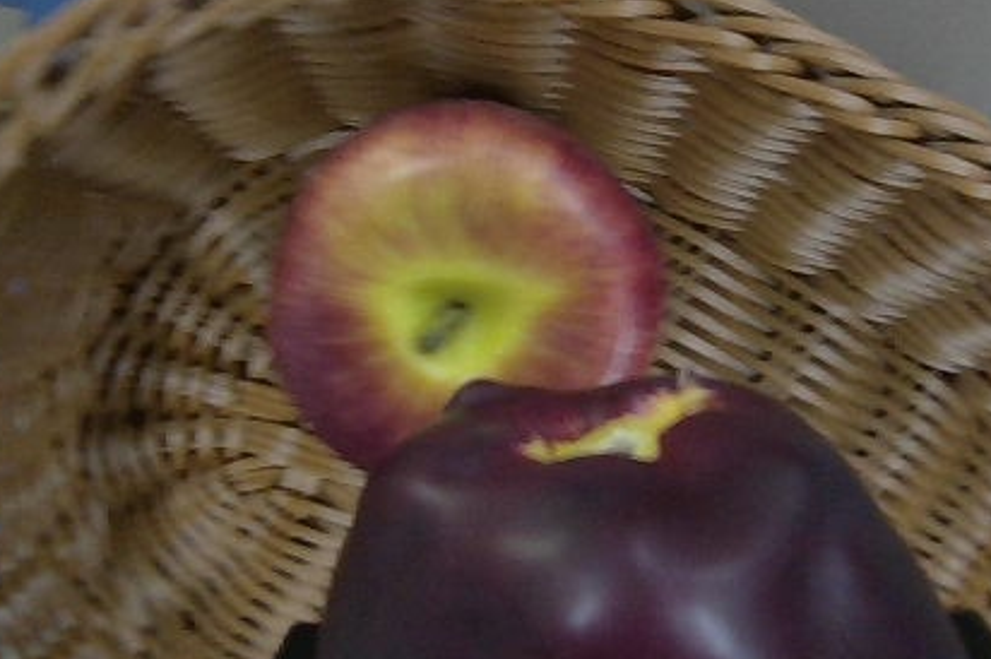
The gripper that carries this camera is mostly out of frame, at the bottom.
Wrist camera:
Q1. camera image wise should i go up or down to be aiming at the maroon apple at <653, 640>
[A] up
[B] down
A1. A

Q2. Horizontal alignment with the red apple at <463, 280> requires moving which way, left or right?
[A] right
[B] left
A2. B

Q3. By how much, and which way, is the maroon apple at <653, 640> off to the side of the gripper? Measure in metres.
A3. 0.001m to the right

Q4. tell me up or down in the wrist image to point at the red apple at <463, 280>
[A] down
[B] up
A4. B

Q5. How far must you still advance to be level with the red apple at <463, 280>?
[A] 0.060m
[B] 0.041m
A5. B

